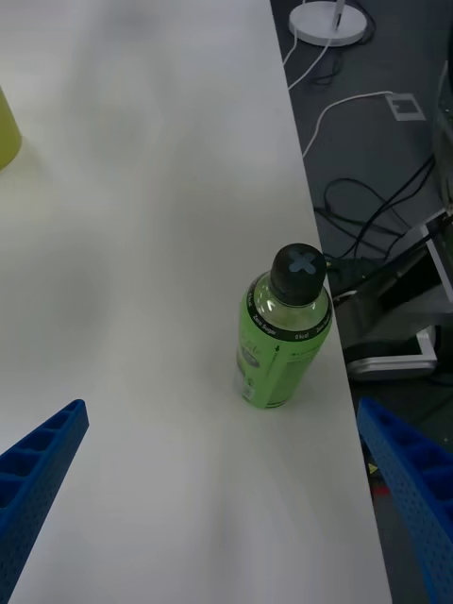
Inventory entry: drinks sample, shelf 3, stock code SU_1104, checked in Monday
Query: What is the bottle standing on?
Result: It's standing on a white tabletop.
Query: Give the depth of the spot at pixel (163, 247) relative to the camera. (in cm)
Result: 47.4 centimetres.
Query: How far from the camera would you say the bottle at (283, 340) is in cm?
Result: 23.2 centimetres.
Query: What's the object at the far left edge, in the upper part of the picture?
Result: It's a yellow-green rounded object, only partly in view.
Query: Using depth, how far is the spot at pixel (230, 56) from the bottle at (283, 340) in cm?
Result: 68.5 centimetres.
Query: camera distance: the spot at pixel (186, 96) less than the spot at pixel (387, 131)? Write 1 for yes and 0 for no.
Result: 1
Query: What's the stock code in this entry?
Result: SU_1104
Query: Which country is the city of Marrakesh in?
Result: Marrakesh is in Morocco.
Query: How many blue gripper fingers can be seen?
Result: Two blue gripper fingers are visible.
